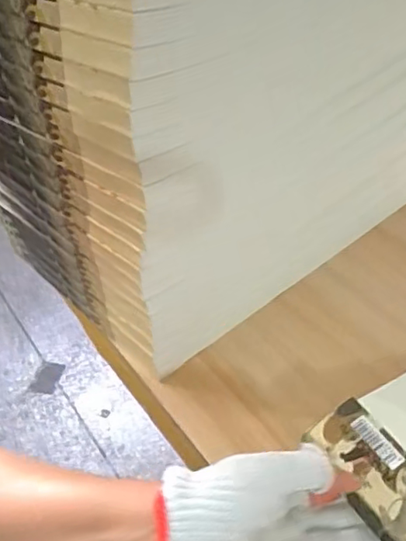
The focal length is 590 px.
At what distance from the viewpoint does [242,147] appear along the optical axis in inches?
16.91

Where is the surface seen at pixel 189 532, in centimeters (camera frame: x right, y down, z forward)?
(-0.7, 13.2, 28.8)

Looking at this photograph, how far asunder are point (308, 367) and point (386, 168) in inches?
9.31

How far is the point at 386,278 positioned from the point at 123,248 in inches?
10.73

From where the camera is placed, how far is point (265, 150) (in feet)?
1.481

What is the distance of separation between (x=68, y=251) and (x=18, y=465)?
0.743ft

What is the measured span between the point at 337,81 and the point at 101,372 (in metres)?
1.218

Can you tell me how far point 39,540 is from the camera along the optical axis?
29.6cm

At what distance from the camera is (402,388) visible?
1.465ft

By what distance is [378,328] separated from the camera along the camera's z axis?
52.3 cm

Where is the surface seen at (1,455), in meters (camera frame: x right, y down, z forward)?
(-0.119, 0.109, 0.336)

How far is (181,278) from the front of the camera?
0.453 metres

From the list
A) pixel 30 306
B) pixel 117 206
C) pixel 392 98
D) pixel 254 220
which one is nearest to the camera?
pixel 117 206

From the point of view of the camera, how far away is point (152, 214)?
0.390m

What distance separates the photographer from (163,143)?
37.0 cm

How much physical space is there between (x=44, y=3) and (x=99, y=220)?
0.143 m

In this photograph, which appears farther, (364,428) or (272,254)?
(272,254)

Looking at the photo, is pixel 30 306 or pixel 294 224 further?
pixel 30 306

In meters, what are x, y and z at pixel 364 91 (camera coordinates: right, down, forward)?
(0.135, -0.149, 0.512)

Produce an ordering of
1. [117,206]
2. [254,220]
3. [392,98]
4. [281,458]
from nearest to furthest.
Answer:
1. [281,458]
2. [117,206]
3. [254,220]
4. [392,98]

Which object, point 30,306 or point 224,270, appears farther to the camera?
point 30,306

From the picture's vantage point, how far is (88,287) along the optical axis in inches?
20.52

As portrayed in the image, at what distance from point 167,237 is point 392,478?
0.218 m
